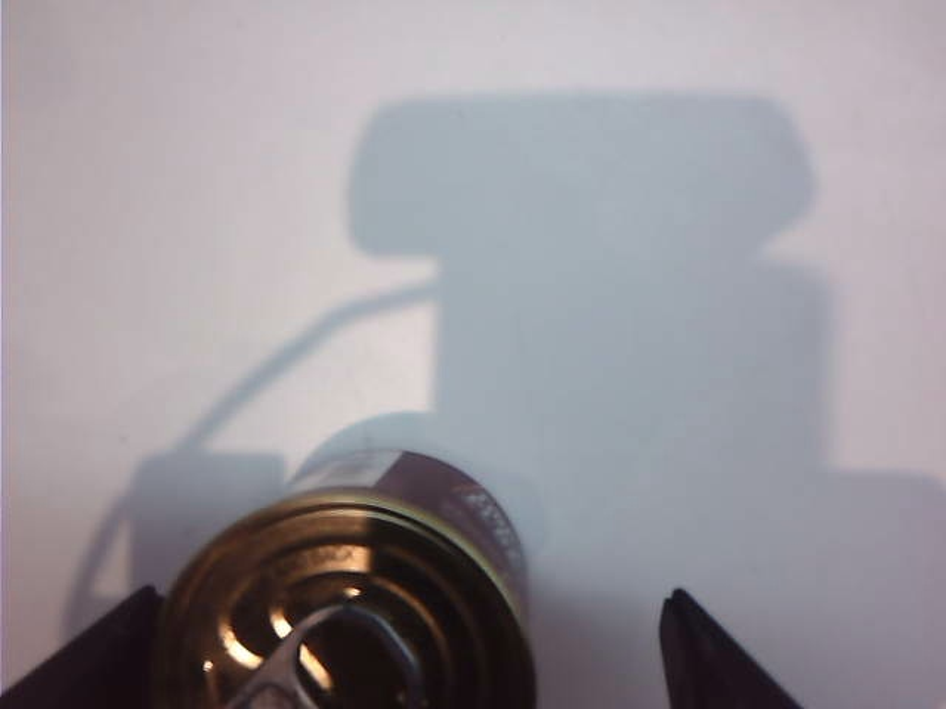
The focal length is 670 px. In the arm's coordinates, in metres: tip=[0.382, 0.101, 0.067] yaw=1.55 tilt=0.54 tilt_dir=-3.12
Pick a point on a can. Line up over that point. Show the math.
Can: pixel (365, 591)
Where the gripper would land: (418, 613)
Error right in the picture ≈ -0.006 m
Error up in the picture ≈ 0.005 m
Picture right, in the arm's axes = (cos(yaw), sin(yaw)) = (cos(1.55), sin(1.55)) = (0.021, 1.000)
Picture up, in the arm's axes = (-sin(yaw), cos(yaw)) = (-1.000, 0.021)
Move = error right * picture right + error up * picture up = -0.006 * (0.021, 1.000) + 0.005 * (-1.000, 0.021) = (-0.005, -0.006) m
Goal = tip + move = (0.382, 0.101) + (-0.005, -0.006) = (0.377, 0.095) m
Length of the move = sqrt((-0.005)^2 + (-0.006)^2) = 0.008 m
Lined up already (within 0.02 m)? 0.008 < 0.02, so yes
